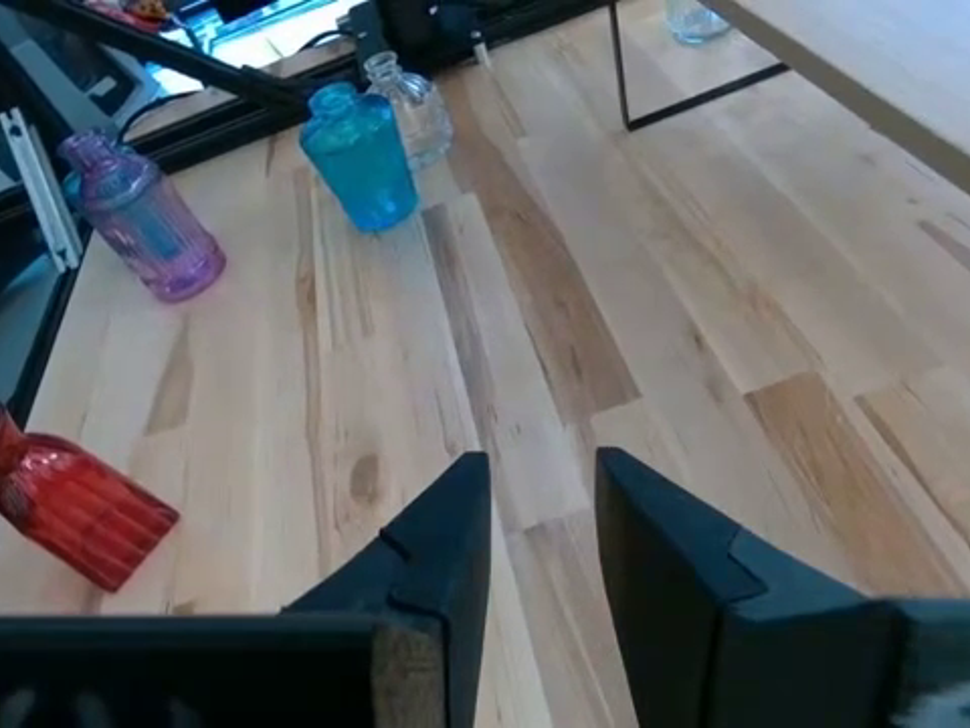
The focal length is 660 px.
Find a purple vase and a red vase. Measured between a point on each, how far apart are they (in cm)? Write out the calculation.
Purple vase: pixel (144, 221), depth ≈ 47.4 cm
Red vase: pixel (55, 500), depth ≈ 32.0 cm
Difference across the image ≈ 17.4 cm
Depth difference = 47.4 - 32.0 = 15.4 cm
Distance = √(difference across the image² + depth difference²) = √(17.4² + 15.4²) = 23.2 cm
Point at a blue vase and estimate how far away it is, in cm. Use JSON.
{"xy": [362, 164], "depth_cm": 45.9}
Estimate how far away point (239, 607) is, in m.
0.327
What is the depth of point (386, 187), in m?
0.478
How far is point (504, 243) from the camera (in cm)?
45.0
